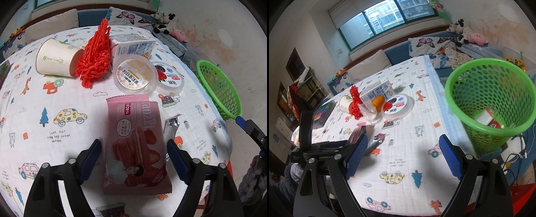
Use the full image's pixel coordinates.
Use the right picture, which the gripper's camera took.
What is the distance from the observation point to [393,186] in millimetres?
141

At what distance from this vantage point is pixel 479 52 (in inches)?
25.82

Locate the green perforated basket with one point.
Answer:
(492, 99)

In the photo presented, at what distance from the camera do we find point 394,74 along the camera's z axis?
1.639 feet

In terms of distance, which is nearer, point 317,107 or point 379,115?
point 379,115

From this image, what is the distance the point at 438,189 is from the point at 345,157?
14.0 cm

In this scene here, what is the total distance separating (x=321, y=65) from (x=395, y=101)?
198.0cm

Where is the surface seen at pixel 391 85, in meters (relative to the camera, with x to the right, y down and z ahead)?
(-0.048, -0.093, 0.419)

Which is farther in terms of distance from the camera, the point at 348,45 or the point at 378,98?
the point at 348,45

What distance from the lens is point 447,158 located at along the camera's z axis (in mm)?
87

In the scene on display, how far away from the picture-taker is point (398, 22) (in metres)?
1.521

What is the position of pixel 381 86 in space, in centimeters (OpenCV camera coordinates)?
(-6.9, -6.6, 31.0)

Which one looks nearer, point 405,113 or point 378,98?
point 405,113

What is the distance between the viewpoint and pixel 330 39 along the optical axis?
1237 millimetres

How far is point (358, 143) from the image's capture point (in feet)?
0.304

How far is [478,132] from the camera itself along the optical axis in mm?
145

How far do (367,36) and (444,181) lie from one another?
2.403 m

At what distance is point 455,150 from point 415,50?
1.229m
